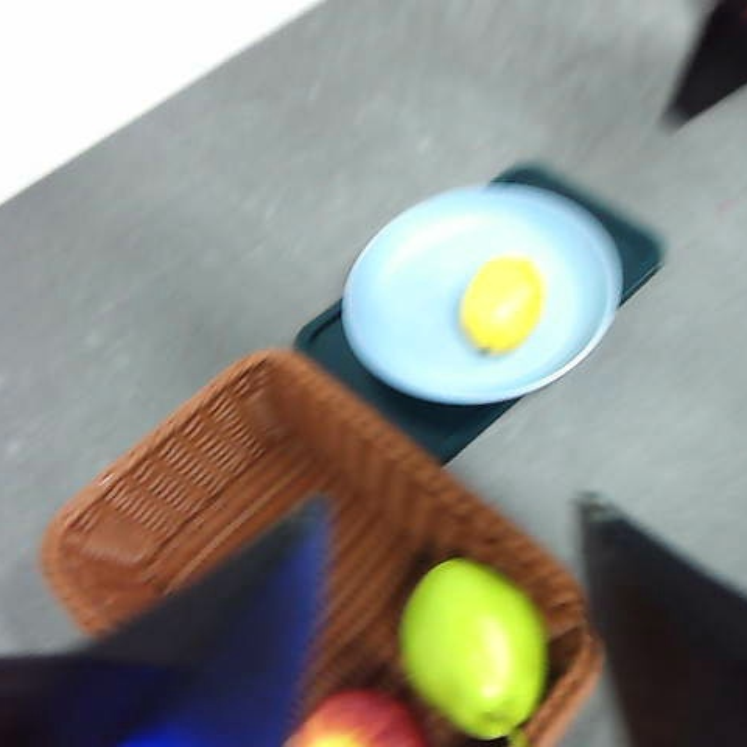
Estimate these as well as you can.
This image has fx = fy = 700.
Q1. Does the round light blue plate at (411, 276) lie left or right of the jaws?
A1. left

Q2. Which way, and how far, should the hand shift sideways to be centered on the lemon (inches)?
A2. 1.4 inches right

Q3. Is the gripper currently to the right of the red apple, so that it must move left? True or false?
A3. true

Q4. How much further along its pointing direction must the tool tip go to reach the level of the wicker basket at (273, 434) (inches)?
A4. 13.2 inches

